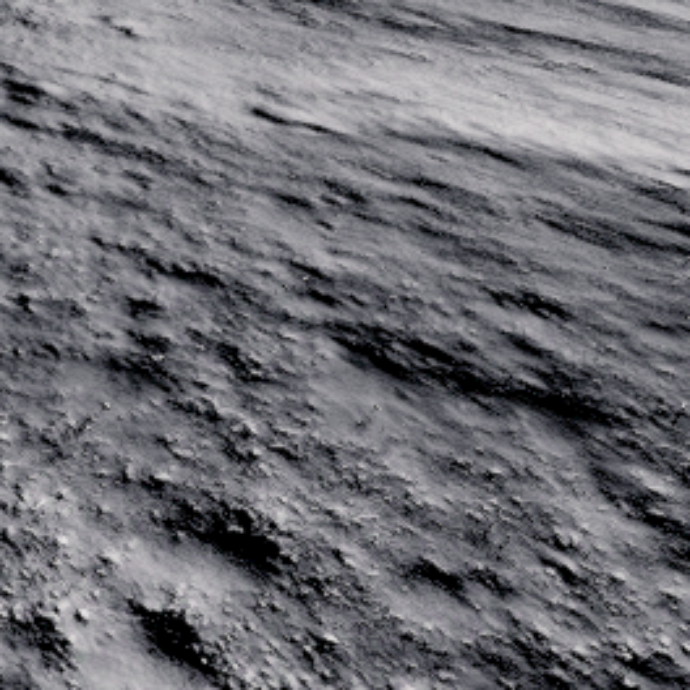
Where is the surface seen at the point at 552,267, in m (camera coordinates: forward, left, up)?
(11.81, -2.55, 0.98)

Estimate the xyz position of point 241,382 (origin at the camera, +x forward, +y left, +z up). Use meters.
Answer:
(7.66, 0.98, -0.35)

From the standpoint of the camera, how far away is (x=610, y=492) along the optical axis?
304 inches

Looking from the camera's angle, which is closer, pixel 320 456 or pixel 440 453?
pixel 320 456

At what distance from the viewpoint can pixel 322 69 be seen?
2136cm

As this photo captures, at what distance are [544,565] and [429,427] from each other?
5.44 feet

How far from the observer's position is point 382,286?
1011cm

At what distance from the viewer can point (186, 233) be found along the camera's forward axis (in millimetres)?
10261

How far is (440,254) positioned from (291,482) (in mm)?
5515

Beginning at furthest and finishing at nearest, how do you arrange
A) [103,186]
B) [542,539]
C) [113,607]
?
[103,186], [542,539], [113,607]

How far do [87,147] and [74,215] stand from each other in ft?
9.49

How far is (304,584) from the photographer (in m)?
5.74

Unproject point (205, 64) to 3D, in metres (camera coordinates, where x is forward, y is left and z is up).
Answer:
(19.65, 3.36, 6.59)

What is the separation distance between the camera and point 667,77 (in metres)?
29.2

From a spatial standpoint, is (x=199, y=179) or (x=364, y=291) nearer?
(x=364, y=291)

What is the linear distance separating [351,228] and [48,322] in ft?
16.4

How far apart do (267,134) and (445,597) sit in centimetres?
1074

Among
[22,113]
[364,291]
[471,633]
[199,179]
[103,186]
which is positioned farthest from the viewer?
[22,113]

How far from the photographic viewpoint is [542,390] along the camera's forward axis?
8.92 m

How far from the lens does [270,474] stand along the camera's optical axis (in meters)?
6.64

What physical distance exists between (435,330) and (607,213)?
6.09 meters

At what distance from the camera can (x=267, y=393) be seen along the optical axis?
300 inches
